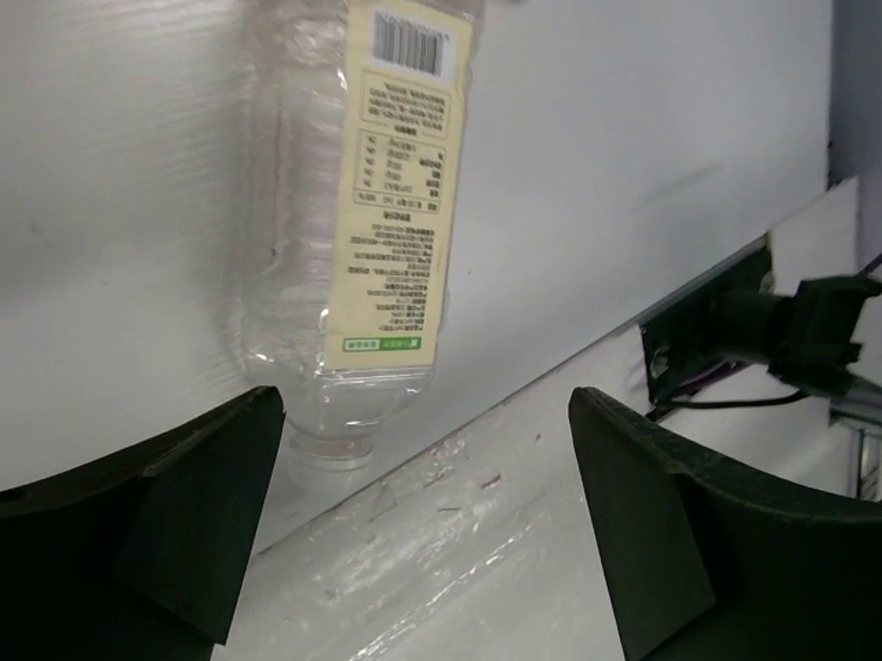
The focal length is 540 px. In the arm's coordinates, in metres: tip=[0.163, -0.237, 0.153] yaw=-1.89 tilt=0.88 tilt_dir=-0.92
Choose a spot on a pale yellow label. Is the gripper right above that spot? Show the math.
Pale yellow label: pixel (367, 207)
Spot straight below the gripper: (328, 351)
Error right in the image ≈ 0.016 m
Error up in the image ≈ 0.054 m
Image right, in the arm's axes = (cos(yaw), sin(yaw)) = (cos(-1.89), sin(-1.89)) = (-0.314, -0.949)
Image up, in the arm's axes = (-sin(yaw), cos(yaw)) = (0.949, -0.314)
Move = error right × image right + error up × image up = 0.016 × (-0.314, -0.949) + 0.054 × (0.949, -0.314) = (0.046, -0.032) m
Target = tip + move = (0.163, -0.237) + (0.046, -0.032) = (0.209, -0.269) m
Distance to move = √(0.046² + (-0.032)²) = 0.056 m
Lined up (within 0.02 m)? 0.056 ≥ 0.02, so no
